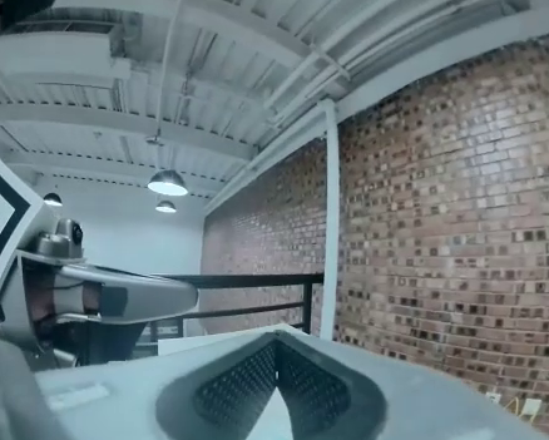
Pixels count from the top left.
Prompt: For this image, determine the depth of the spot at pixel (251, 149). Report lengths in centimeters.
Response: About 308.5cm.

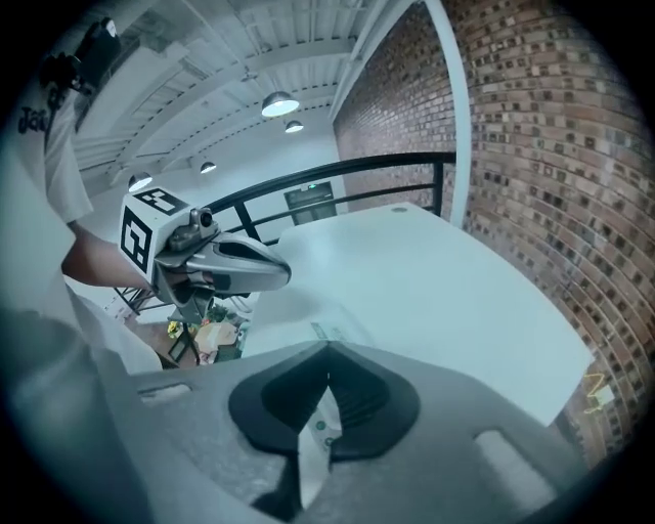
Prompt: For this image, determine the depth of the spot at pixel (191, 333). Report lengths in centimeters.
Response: About 122.6cm.

